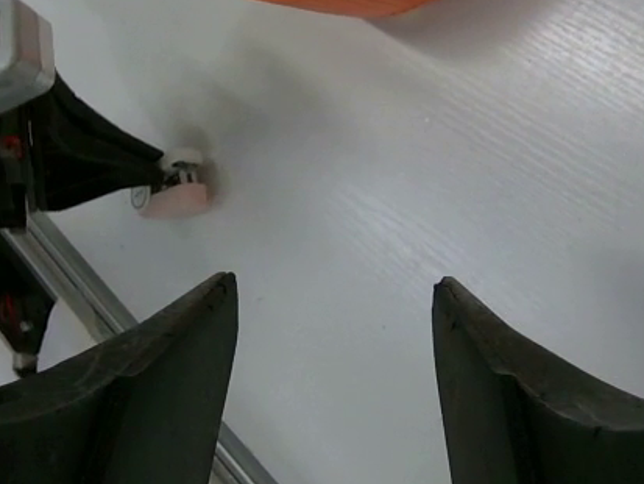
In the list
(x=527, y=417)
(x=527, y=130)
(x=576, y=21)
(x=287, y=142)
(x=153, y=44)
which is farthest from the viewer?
(x=153, y=44)

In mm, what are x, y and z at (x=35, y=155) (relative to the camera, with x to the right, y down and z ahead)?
(-158, -48, 343)

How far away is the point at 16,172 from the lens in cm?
34.1

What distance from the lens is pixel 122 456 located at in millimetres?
82

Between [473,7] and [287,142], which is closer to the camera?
[473,7]

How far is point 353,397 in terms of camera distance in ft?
1.256

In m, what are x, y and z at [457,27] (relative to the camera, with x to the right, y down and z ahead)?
(0.069, -0.109, 0.302)

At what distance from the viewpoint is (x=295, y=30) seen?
36.9 centimetres

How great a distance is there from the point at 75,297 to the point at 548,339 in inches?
17.50

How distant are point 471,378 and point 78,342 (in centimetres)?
54.4

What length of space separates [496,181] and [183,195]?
0.704 feet

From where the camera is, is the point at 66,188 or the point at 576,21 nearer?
the point at 576,21

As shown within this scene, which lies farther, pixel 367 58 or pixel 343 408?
pixel 343 408

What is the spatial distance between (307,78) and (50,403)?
316 millimetres

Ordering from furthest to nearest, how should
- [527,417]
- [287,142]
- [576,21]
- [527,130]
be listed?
[287,142] → [527,130] → [576,21] → [527,417]

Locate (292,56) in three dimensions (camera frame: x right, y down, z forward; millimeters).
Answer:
(-18, -114, 373)

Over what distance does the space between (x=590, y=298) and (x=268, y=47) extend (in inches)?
9.50

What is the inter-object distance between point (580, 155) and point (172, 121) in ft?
0.973

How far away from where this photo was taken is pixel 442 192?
0.322m

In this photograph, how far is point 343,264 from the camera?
0.372 metres

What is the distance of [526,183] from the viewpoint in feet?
0.957

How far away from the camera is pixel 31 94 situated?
295 millimetres

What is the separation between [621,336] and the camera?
0.275m
